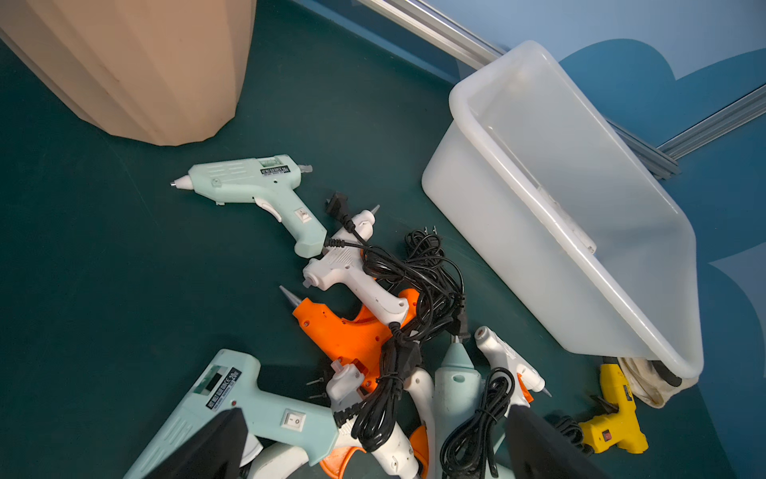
- claw tip to the mint gun near (x=248, y=182) distance: 22.3 centimeters.
